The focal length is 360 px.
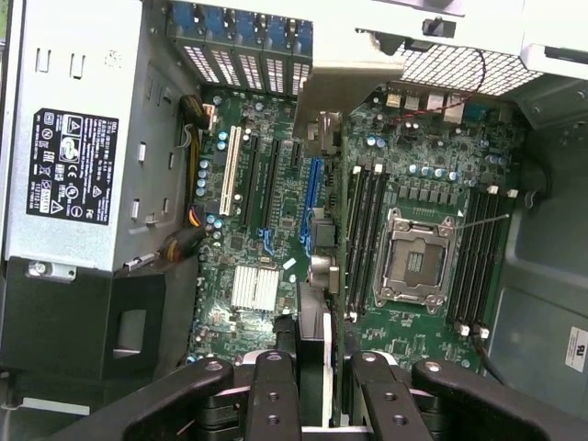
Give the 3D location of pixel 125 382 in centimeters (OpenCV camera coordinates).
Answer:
(-11.3, 10.7, 24.2)

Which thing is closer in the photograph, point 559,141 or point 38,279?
point 38,279

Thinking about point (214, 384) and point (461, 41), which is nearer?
point (214, 384)

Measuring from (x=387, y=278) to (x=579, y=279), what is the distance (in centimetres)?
15.5

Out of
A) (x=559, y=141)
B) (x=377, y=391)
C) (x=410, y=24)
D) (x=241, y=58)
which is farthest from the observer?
(x=559, y=141)

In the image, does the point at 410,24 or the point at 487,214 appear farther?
the point at 487,214

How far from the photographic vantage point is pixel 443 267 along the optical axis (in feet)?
1.204

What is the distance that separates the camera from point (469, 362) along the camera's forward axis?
1.234 ft

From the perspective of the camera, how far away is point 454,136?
1.178 ft

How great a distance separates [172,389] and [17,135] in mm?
204

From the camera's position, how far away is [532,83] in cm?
27.8

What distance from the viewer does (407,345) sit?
0.375 m

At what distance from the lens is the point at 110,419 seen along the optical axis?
7.8 cm

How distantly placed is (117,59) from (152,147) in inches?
2.47

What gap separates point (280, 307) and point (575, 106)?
0.296 meters

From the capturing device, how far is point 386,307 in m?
0.371

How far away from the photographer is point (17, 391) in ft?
0.777

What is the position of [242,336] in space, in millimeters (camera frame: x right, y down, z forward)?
(-52, 114, 369)

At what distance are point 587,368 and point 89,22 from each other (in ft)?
1.315

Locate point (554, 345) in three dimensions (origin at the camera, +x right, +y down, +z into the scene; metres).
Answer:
(0.212, 0.098, 0.290)

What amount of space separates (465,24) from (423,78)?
99mm

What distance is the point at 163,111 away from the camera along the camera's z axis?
26.7cm

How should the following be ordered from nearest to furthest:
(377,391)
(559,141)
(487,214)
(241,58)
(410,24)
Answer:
(377,391) < (410,24) < (241,58) < (559,141) < (487,214)
